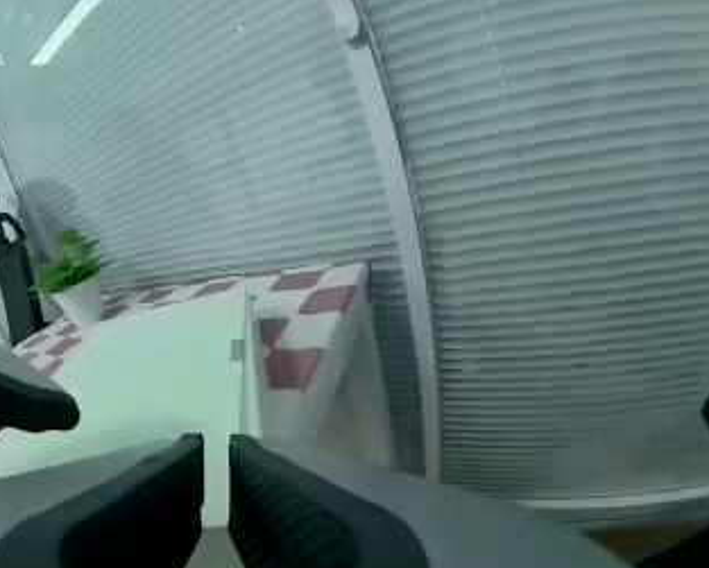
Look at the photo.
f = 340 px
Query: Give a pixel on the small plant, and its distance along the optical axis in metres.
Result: (69, 265), 0.53 m
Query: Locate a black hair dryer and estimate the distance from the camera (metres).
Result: I don't see any black hair dryer in this image.
